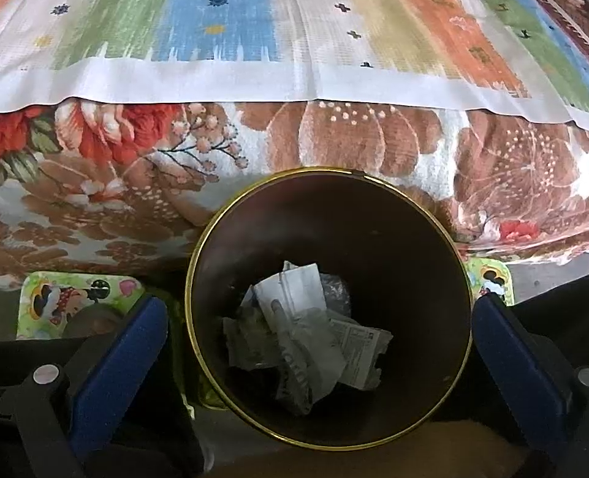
For the point at <12, 103> versus the point at <43, 285>, closer to the camera is the point at <12, 103>.
Comparing how far the point at <405, 403> and the point at <493, 261> are from the camera, the nearer is the point at <405, 403>.
From the viewpoint of this photo, the point at <45, 263> is 47.9 cm away.
Seen from the camera, the point at <86, 195> lies at a depth of 32.2 cm.
